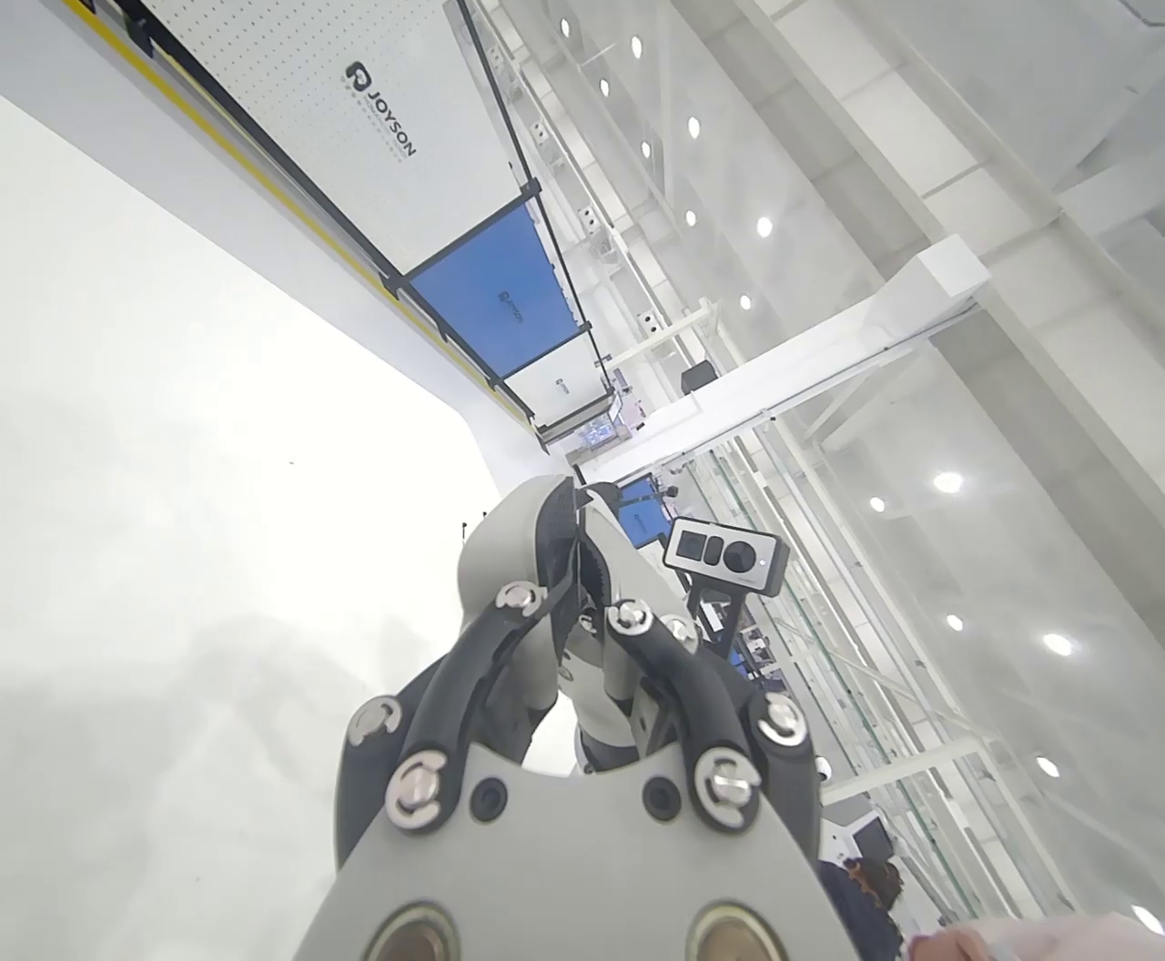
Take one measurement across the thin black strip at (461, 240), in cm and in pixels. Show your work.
Real size ≈ 73.7 cm
Endpoints: (408, 280), (539, 183)
Apparent size = √((539 − 408)² + (280 − 183)²) = 163 px
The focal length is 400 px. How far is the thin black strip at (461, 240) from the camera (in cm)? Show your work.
Depth = focal length × real size ÷ apparent size = 400 × 73.7 ÷ 163 = 180.9 cm
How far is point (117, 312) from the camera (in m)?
0.242
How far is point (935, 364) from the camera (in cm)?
289.3
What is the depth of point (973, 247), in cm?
234.2
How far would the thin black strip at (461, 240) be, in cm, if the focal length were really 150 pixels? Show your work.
Depth = focal length × real size ÷ apparent size = 150 × 73.7 ÷ 163 = 67.8 cm
